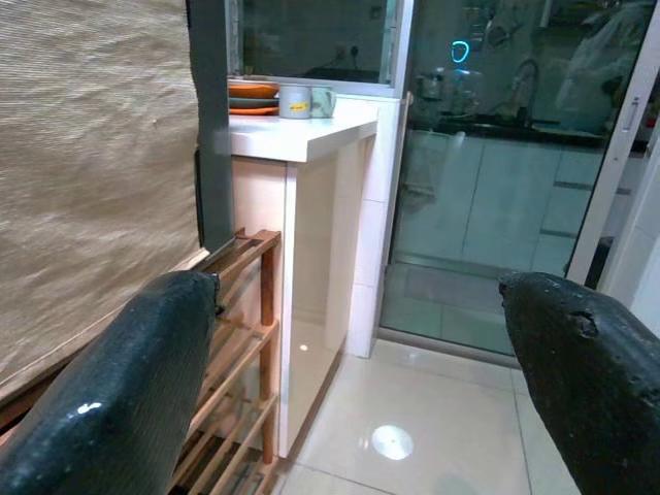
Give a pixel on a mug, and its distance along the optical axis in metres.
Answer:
(295,101), 0.962 metres

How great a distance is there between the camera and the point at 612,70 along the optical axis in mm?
1007

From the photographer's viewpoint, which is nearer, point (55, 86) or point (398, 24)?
point (55, 86)

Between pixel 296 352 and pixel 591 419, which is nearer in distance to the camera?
pixel 591 419

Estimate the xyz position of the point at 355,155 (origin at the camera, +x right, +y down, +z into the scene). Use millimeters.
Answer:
(59, -211, 980)

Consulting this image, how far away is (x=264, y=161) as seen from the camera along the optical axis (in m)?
0.69

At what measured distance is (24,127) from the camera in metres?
0.28

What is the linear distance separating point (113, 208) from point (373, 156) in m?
0.81

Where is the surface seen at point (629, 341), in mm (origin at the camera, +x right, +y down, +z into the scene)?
(47, 15, 63)

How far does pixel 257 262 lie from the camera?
699 millimetres

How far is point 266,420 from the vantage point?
0.83m

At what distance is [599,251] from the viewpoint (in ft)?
3.58

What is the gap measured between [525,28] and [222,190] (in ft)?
3.05

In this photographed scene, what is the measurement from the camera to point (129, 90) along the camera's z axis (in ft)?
1.18

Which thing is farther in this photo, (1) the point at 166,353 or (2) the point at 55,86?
(2) the point at 55,86

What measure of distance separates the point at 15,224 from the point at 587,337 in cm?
34.3

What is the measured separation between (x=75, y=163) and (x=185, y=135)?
14.0 cm

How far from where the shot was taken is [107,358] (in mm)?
61
